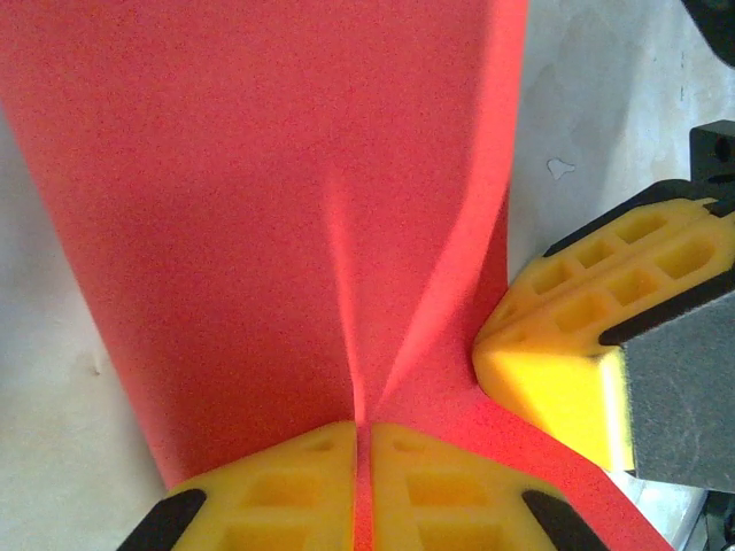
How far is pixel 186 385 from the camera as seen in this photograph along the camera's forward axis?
0.242 ft

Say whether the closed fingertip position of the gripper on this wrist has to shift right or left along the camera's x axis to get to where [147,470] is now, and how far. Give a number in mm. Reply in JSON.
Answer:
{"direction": "left", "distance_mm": 35}

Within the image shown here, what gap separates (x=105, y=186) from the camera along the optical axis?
0.210 ft

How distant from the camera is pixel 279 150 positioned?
3.15 inches

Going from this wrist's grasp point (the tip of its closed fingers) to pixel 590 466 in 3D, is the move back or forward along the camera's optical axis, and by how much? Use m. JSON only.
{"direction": "forward", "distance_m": 0.038}

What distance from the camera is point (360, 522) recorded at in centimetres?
9.1

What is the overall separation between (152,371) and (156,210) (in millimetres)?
25

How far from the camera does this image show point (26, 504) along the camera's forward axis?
2.44 inches

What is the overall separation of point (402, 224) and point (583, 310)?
0.149ft

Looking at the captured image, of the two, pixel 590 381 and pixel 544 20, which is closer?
pixel 590 381

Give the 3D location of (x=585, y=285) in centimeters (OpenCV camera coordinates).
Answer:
(5.2, 0.1, 10.5)

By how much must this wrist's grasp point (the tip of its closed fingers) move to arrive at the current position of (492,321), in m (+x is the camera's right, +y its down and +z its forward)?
(0.034, -0.023, 0.026)

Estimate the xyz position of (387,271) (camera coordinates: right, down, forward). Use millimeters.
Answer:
(6, -2, 98)

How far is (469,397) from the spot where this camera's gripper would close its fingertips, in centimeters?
3.6

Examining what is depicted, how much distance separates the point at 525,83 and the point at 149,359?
0.392 feet

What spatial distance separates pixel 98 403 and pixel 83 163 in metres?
0.035

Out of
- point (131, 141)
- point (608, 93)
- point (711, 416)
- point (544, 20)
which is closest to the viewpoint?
point (131, 141)

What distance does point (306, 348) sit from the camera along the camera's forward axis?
0.285 ft

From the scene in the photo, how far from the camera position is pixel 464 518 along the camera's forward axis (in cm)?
5.9

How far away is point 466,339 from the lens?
11.7 cm

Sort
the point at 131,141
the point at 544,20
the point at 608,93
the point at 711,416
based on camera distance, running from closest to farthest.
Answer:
the point at 131,141, the point at 711,416, the point at 544,20, the point at 608,93

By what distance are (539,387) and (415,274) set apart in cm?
3.7

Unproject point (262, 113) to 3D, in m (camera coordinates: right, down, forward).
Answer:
(-0.017, -0.028, 0.077)

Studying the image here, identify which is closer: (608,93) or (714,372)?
(714,372)

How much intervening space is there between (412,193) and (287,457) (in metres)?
0.060

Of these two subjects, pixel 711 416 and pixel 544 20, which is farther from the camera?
pixel 544 20

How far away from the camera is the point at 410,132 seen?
0.325 ft
